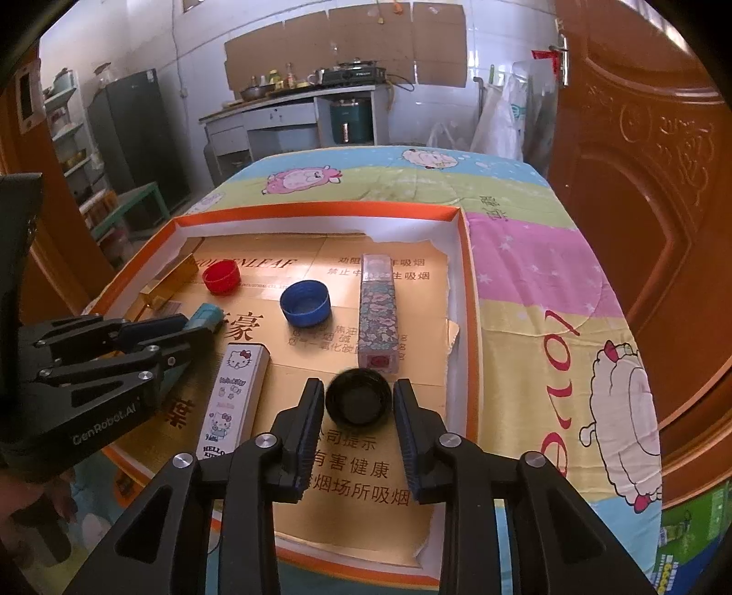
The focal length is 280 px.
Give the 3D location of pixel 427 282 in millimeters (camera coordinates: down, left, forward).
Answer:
(-21, -45, 185)

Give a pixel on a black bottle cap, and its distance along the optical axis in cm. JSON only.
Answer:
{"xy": [359, 397], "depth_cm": 12.3}

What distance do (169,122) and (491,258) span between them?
2991 mm

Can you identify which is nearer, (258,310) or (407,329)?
(407,329)

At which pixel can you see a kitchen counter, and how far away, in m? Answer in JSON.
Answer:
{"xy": [293, 105], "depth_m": 1.254}

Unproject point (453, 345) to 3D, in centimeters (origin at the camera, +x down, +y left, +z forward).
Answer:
(1.8, -5.1, 14.9)

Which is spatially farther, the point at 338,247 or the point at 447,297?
the point at 338,247

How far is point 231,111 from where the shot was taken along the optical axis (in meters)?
1.305

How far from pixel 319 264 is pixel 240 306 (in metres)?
0.067

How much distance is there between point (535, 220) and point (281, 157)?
1.537 ft

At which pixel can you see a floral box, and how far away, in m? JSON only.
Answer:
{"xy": [379, 311], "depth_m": 0.145}

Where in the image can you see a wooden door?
[641, 183]

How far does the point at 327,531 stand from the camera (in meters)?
0.095

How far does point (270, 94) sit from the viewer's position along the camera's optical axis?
122.9 cm

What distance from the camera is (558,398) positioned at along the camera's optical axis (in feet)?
0.407

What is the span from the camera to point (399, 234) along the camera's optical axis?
22.2 centimetres

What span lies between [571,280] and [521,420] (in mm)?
140

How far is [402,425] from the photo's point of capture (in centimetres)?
9.3

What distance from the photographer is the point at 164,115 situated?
1637 millimetres

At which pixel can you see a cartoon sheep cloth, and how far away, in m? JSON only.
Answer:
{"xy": [549, 284], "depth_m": 0.184}

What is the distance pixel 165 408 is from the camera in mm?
139

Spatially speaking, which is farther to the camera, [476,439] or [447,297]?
[447,297]
